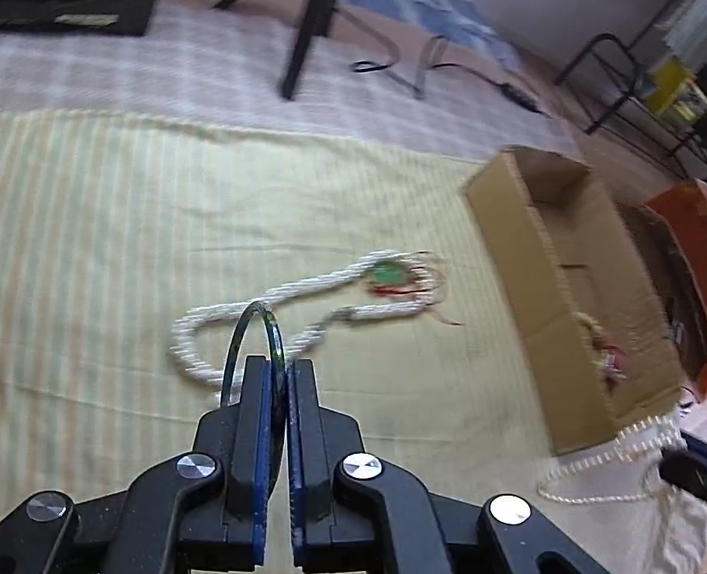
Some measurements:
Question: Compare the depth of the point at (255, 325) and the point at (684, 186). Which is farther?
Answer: The point at (684, 186) is farther.

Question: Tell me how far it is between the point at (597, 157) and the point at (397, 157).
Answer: ~1656 mm

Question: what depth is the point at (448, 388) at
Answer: Its depth is about 314 mm.

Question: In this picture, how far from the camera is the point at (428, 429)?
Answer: Estimated at 291 mm.

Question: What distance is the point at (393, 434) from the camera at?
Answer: The camera is 277 mm from the point at (393, 434).

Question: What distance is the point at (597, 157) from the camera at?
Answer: The camera is 1696 mm from the point at (597, 157).

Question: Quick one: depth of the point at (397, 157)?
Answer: Maybe 399 mm.

